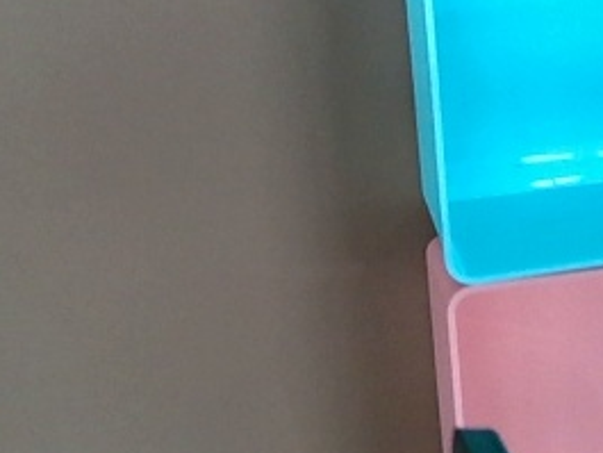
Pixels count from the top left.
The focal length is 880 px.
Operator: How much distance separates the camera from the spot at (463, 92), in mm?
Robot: ~538 mm
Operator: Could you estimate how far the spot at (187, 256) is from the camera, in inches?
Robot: ~21.9 in
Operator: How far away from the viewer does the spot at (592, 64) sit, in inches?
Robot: ~21.2 in
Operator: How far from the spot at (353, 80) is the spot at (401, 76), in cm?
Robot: ~2.9 cm
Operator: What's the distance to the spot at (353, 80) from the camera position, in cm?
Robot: ~52.7 cm
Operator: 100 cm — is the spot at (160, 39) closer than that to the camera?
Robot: Yep
